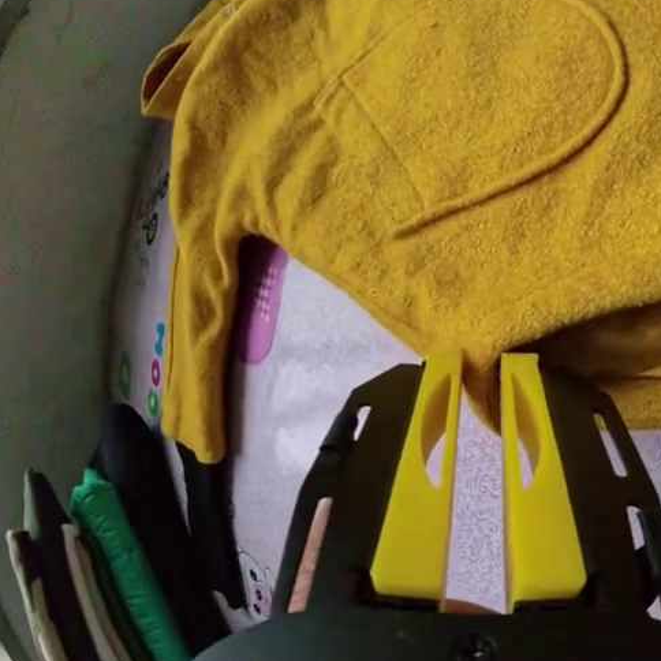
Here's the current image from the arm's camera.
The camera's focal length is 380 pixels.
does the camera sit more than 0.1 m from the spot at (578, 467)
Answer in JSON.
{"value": false}
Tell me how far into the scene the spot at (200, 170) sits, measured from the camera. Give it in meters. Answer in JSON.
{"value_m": 0.391}
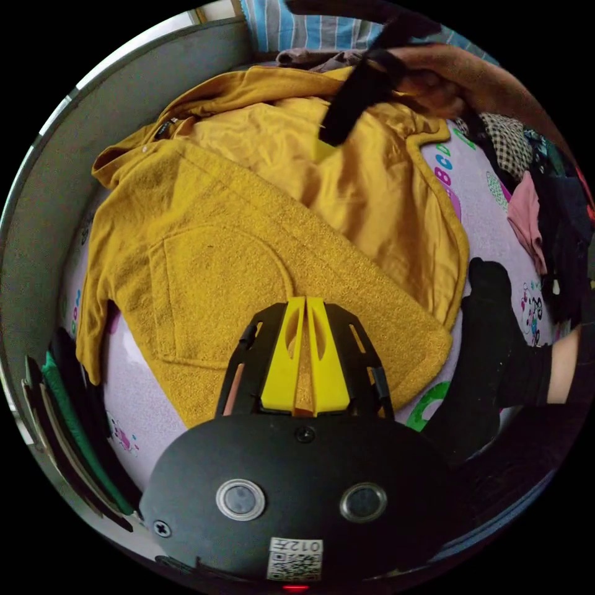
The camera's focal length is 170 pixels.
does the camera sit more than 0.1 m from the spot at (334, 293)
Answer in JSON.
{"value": true}
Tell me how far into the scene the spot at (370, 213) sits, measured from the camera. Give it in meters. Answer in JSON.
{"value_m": 0.174}
